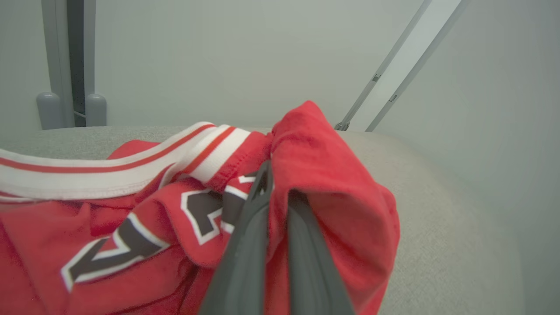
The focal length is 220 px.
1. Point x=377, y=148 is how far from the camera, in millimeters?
597 millimeters
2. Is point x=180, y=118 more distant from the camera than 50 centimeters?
yes
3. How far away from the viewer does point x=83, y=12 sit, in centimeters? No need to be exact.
37 centimeters
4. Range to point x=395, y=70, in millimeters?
1115 millimeters
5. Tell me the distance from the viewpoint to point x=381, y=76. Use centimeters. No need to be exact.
117 centimeters
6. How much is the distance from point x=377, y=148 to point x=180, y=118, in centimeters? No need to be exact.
58 centimeters
